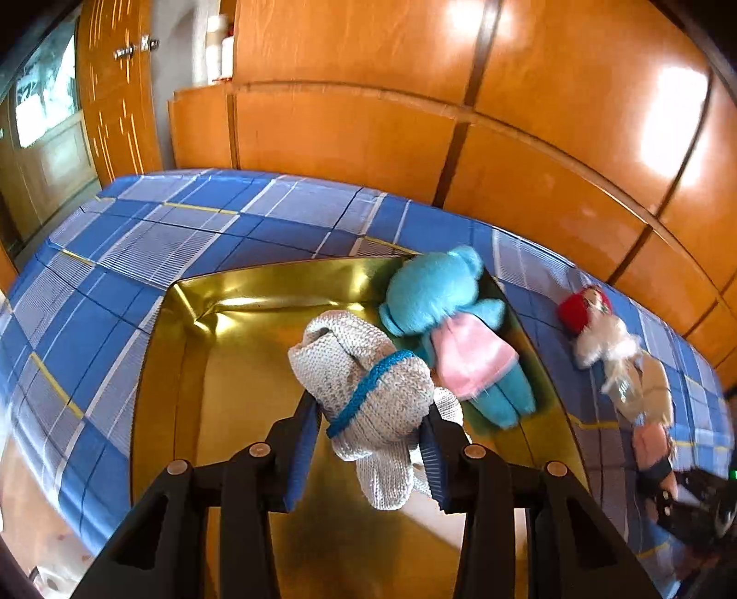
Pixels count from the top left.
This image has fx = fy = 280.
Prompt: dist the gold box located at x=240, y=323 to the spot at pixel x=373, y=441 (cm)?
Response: Roughly 17.8 cm in a straight line.

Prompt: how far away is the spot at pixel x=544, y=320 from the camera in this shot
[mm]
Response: It's roughly 281 mm from the lens.

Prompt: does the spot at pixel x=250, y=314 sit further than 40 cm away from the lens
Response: No

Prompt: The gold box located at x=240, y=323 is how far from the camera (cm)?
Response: Somewhere near 23.0 cm.

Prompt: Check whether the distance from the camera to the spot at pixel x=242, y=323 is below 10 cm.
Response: No

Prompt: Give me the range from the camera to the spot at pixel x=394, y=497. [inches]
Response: I'd say 3.7 in.

